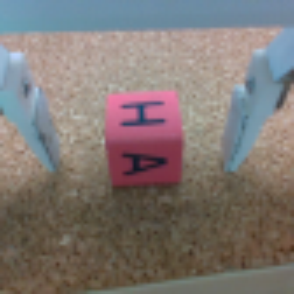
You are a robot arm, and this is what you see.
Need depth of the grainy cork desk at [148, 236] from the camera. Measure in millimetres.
169 millimetres
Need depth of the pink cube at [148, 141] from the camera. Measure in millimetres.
165 millimetres
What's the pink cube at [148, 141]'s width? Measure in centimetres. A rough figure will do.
3 centimetres
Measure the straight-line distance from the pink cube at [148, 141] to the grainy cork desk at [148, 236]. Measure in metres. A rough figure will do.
0.04 metres
